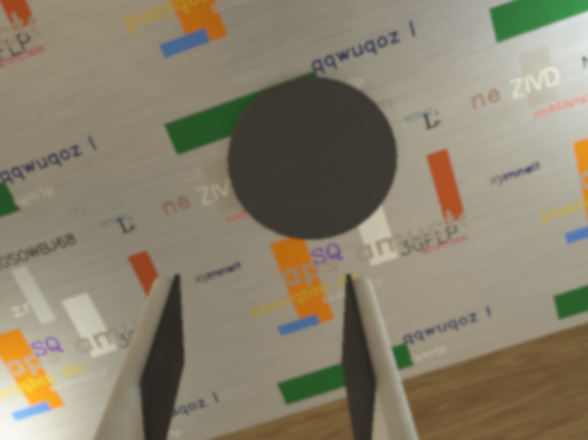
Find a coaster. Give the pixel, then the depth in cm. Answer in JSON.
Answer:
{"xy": [311, 159], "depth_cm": 32.5}

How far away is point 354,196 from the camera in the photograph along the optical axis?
33.6 centimetres

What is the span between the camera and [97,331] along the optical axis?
0.368 m

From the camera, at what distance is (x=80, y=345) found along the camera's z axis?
1.219 feet

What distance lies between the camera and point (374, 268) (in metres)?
0.360

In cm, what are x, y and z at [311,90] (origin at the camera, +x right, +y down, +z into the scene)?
(0.9, -7.0, 31.0)

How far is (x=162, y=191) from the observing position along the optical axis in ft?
1.093

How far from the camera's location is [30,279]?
13.84 inches

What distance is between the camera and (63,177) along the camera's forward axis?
0.327 metres

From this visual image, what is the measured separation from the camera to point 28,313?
0.361m
